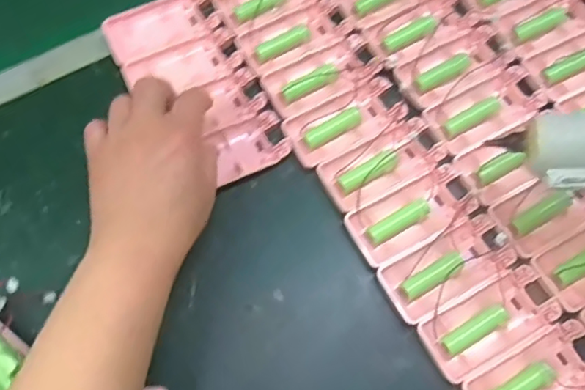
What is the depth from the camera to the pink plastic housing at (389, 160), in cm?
43.9
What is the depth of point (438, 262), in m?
0.397
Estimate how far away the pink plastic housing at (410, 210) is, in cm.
42.6
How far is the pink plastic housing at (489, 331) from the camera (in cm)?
39.5
